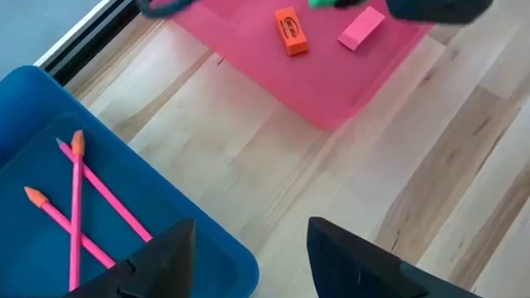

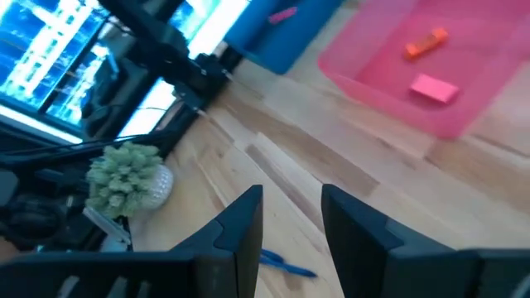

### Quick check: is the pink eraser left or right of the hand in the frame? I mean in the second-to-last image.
right

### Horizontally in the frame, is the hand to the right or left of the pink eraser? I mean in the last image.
left

